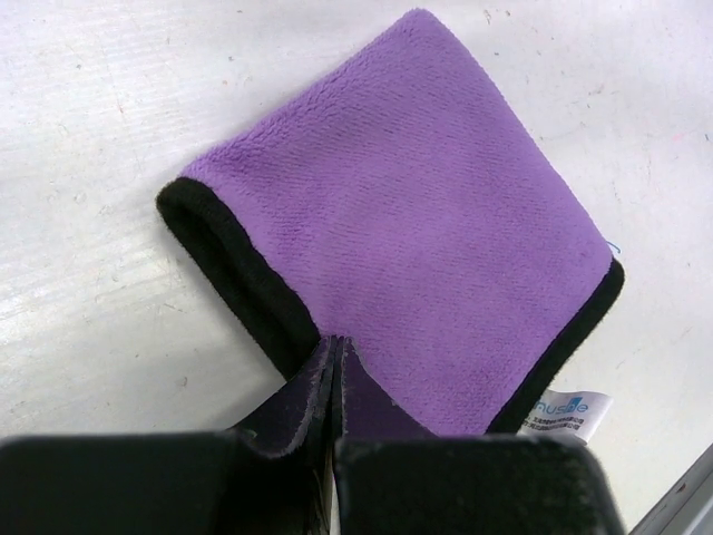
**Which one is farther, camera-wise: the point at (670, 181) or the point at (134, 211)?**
point at (670, 181)

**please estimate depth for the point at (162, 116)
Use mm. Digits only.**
150

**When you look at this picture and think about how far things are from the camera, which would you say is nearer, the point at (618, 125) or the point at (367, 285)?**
point at (367, 285)

